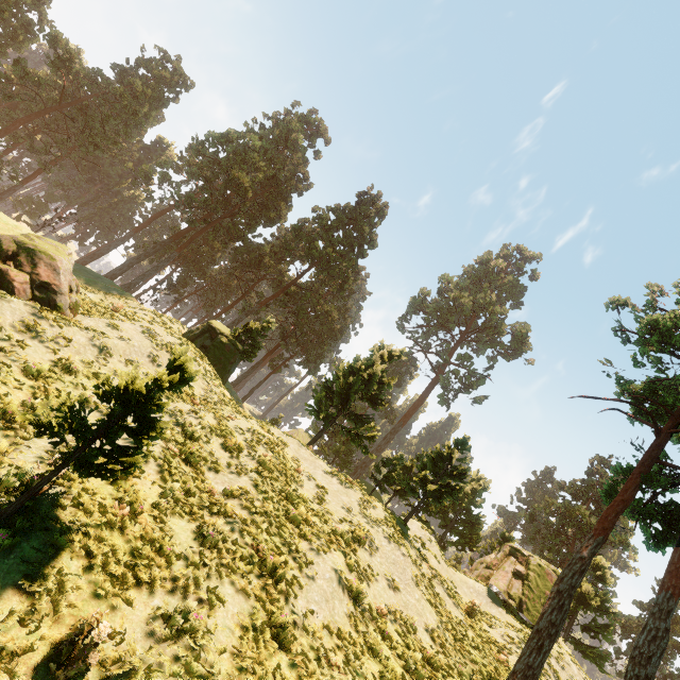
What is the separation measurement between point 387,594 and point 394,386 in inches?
2220

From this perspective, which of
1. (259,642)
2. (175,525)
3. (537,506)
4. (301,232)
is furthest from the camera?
(537,506)

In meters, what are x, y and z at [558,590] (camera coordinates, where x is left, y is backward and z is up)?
(-7.41, -11.53, -8.49)

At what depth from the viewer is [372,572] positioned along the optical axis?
12.0 m

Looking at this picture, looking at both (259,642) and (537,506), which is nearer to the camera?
(259,642)

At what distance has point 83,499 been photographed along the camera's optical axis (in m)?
6.57

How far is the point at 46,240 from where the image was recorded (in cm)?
1557

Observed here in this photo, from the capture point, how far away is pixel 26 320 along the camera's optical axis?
1154cm

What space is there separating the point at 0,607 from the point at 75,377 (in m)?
8.24

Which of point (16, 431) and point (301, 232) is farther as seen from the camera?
point (301, 232)

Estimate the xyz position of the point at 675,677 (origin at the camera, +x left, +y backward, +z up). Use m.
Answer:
(-44.49, -45.12, -44.77)

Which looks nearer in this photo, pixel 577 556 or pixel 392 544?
pixel 577 556

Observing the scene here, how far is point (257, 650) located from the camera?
634cm

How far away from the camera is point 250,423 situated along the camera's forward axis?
1711cm

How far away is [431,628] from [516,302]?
214 feet

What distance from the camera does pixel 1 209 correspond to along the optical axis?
72938 millimetres

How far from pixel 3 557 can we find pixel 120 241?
5874cm

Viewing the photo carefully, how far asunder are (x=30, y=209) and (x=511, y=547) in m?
88.9

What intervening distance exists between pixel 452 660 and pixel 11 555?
1263 centimetres

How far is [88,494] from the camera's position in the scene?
275 inches

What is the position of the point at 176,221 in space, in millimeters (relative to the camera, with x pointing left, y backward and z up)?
(35197, -73375, 25567)

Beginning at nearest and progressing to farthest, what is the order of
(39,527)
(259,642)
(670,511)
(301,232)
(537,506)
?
(39,527) → (259,642) → (670,511) → (301,232) → (537,506)

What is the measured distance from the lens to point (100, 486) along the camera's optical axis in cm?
756
